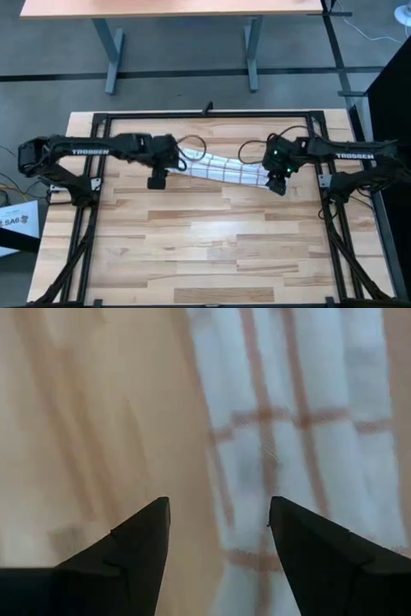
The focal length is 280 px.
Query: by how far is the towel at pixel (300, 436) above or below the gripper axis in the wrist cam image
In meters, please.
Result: up 0.014 m
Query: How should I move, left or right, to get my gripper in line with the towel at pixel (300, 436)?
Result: right
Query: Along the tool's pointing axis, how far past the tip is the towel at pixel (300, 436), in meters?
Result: 0.058 m
